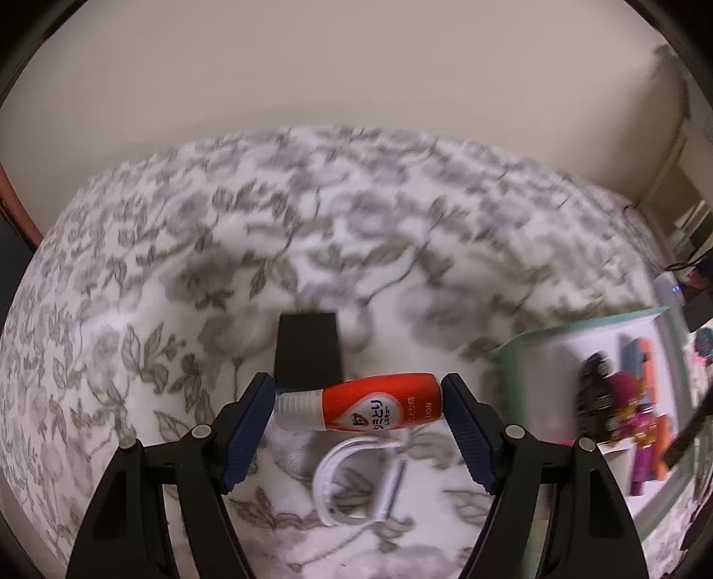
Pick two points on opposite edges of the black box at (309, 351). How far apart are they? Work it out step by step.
Actual size: about 3.9 cm
Opposite edges: (275, 356), (340, 347)
Apparent size = sqrt((340 - 275)^2 + (356 - 347)^2) = 66 px
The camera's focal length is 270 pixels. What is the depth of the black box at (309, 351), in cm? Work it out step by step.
Depth = focal length * actual size / apparent size = 270 * 3.9 / 66 = 16.0 cm
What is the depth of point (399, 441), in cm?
15.5
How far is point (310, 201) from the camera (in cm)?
25.6
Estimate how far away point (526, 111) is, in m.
0.281
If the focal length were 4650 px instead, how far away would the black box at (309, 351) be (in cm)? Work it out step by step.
Depth = focal length * actual size / apparent size = 4650 * 3.9 / 66 = 274.8 cm
